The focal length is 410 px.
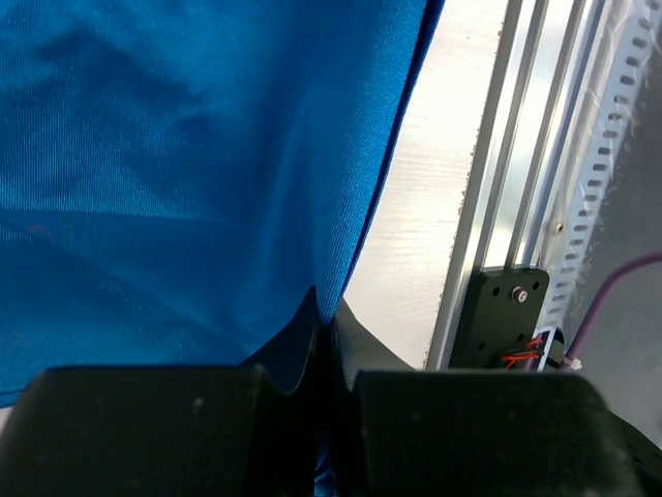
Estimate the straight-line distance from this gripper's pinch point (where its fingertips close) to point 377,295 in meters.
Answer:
0.08

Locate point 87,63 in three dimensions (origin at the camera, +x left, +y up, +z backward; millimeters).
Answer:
(80, 61, -132)

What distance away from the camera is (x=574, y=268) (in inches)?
12.06

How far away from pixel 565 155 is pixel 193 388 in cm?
28.7

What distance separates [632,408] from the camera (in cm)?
47.1

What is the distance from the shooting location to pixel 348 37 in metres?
0.13

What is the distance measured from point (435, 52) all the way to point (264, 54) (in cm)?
8.7

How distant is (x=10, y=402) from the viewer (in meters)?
0.15

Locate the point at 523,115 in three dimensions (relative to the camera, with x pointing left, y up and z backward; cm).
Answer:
(-11.0, 7.8, -23.1)

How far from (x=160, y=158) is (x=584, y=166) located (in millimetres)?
264

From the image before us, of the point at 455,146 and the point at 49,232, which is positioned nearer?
the point at 49,232

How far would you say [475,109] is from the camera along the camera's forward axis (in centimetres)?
21.4

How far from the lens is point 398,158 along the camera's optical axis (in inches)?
7.89

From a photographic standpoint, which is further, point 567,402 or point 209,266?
point 209,266

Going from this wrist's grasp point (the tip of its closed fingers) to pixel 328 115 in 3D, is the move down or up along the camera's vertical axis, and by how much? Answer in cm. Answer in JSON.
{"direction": "up", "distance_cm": 6.4}

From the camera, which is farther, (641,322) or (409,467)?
(641,322)

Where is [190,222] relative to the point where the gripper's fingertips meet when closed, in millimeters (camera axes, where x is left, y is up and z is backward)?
(54, 30, -14)

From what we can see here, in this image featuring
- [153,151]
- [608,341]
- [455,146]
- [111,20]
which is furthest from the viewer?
[608,341]

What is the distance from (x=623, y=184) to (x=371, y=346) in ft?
0.99

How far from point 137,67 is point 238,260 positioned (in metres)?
0.08

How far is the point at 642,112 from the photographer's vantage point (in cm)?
28.2

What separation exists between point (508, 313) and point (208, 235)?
0.698 ft

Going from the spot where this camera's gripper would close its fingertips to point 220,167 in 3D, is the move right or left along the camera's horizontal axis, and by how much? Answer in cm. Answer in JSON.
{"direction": "left", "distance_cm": 4.1}

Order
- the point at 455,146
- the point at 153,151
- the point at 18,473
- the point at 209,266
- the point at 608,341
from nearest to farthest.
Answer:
the point at 18,473, the point at 153,151, the point at 209,266, the point at 455,146, the point at 608,341

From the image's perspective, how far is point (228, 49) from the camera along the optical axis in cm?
14.7

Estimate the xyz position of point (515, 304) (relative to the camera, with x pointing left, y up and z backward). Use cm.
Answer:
(-12.8, -3.8, -28.2)

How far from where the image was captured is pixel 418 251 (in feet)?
0.75
